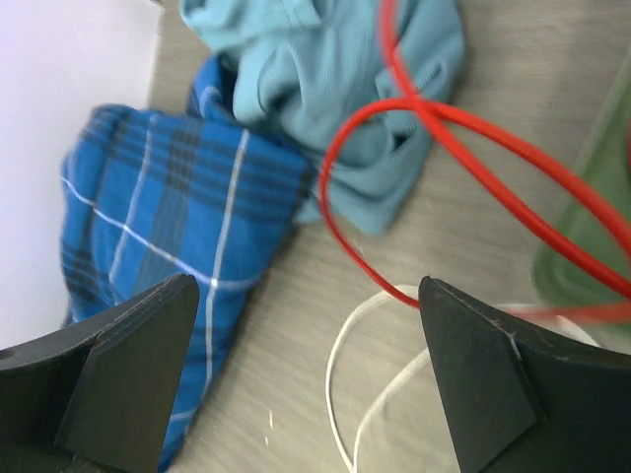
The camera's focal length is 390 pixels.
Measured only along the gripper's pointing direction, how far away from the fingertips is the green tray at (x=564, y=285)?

1.5 cm

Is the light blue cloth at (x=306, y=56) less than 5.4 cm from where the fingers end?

no

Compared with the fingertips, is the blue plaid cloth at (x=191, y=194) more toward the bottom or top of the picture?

top

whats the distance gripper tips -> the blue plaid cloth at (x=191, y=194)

12.7 cm

